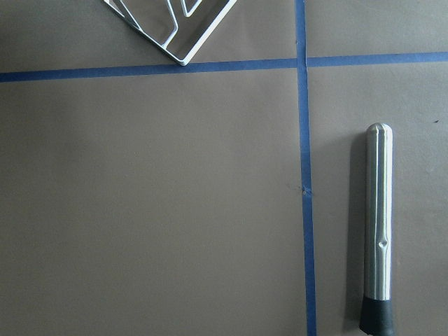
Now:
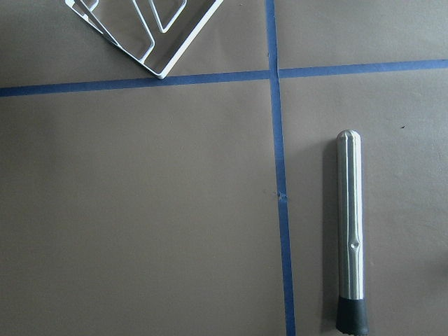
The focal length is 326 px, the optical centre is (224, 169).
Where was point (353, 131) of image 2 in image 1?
[384, 125]
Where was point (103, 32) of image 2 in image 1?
[125, 15]
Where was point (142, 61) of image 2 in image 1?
[164, 47]
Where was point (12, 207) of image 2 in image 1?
[28, 195]
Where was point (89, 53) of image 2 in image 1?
[109, 37]
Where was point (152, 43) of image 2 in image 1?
[176, 28]
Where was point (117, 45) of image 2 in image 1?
[139, 28]
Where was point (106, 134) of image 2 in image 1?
[125, 122]
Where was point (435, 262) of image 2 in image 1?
out of view
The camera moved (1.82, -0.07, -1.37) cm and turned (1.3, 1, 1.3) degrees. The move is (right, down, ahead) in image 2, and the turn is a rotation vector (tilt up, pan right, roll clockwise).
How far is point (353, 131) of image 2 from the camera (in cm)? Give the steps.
Match in image 1: (384, 125)
Lens distortion: small
Corrected for the turn = (384, 125) rotated by (-1.3, -1, -1.3) degrees = (376, 129)
Shift in x = 376 − 353 = 23 px
Pixels from centre = 376 − 224 = 152 px
Depth = (focal length × move right − pixels from centre × move ahead) / shift = (326 × 1.82 − 152 × (-1.37)) / 23 = (593.32 − (-208.24)) / 23 = 801.56 / 23 = 34.9 cm
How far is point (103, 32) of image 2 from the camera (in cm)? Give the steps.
Match in image 1: (125, 15)
Lens distortion: small
Corrected for the turn = (125, 15) rotated by (-1.3, -1, -1.3) degrees = (116, 25)
Shift in x = 116 − 103 = 13 px
Pixels from centre = 116 − 224 = -108 px
Depth = (focal length × move right − pixels from centre × move ahead) / shift = (326 × 1.82 − (-108) × (-1.37)) / 13 = (593.32 − 147.96) / 13 = 445.36 / 13 = 34.3 cm
